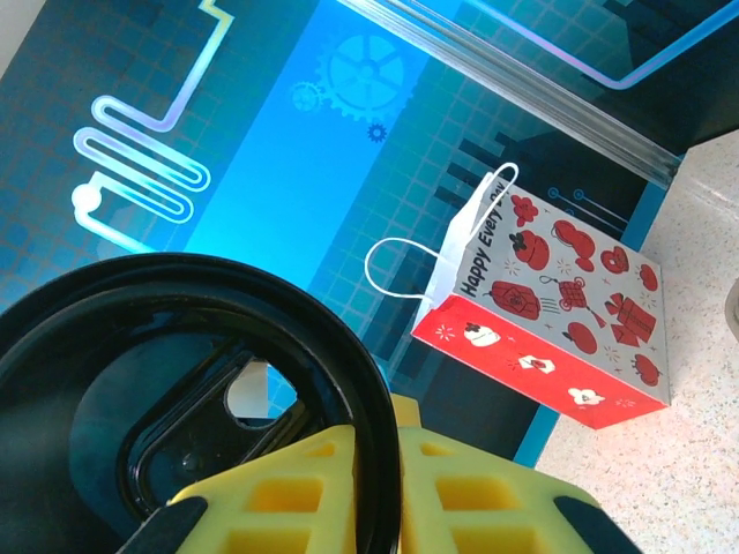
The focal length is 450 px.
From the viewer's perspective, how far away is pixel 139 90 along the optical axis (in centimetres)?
67.0

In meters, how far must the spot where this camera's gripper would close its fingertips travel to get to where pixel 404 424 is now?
0.032

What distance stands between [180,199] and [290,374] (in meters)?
0.652

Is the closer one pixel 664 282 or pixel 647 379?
pixel 647 379

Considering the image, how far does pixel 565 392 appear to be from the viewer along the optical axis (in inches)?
20.58

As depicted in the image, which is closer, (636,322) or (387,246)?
(636,322)

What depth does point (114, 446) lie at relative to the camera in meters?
0.099

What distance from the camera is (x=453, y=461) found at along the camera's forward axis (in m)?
0.074

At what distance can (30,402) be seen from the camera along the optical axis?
90mm

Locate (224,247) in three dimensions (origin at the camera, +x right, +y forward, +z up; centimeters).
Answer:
(-22.1, 68.2, 5.1)

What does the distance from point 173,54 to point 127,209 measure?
0.244 m

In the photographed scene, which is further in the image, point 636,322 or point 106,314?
point 636,322

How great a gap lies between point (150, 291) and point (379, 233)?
62.2cm

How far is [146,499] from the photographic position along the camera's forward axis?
0.328 feet

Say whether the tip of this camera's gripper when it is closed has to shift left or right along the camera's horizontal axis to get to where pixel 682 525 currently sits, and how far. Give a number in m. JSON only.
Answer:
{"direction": "right", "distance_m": 0.276}

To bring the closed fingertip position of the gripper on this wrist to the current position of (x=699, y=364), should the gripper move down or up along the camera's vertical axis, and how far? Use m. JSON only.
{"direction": "down", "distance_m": 0.051}

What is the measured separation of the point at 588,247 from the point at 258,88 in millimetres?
528

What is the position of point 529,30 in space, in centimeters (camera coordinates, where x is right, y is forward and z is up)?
(22.0, 62.4, 35.0)

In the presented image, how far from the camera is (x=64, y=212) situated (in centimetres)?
65.8

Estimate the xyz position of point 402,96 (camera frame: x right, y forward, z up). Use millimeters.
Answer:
(49, 708, 291)

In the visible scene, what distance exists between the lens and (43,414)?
9.3cm

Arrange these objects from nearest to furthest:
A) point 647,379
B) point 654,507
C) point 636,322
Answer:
1. point 654,507
2. point 647,379
3. point 636,322

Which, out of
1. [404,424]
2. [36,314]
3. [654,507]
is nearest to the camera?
[36,314]

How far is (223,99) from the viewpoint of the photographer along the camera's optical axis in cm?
68.2

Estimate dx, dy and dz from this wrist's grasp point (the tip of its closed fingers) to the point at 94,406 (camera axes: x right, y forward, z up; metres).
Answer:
(-0.062, 0.005, 0.007)

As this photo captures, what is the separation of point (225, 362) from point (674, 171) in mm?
826
